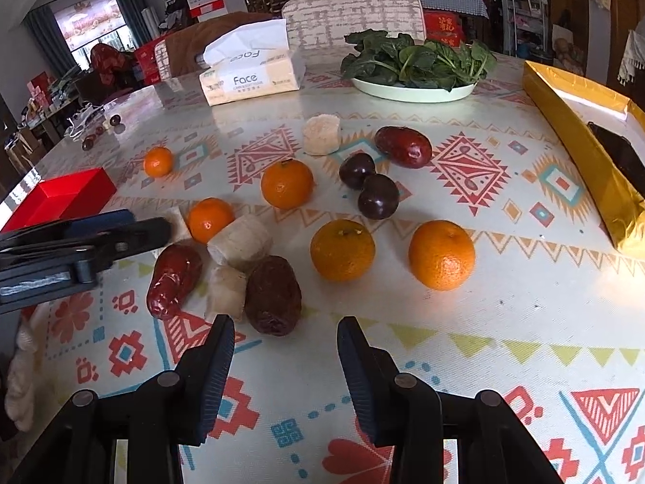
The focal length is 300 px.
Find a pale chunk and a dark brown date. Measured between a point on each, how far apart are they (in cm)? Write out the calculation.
Pale chunk: at (224, 292), depth ≈ 13.8 cm
Dark brown date: at (273, 294), depth ≈ 13.7 cm
Gap across the image ≈ 2.3 cm
Depth gap = 13.8 − 13.7 = 0.1 cm
Straight-line distance = √(gap across the image² + depth gap²) = √(2.3² + 0.1²) = 2.3 cm
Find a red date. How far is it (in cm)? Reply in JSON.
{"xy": [173, 280], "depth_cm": 16.1}
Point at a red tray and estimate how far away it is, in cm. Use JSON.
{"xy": [62, 198], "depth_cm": 35.7}
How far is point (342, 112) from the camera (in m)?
0.294
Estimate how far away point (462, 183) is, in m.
0.186
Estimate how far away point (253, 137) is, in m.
0.299
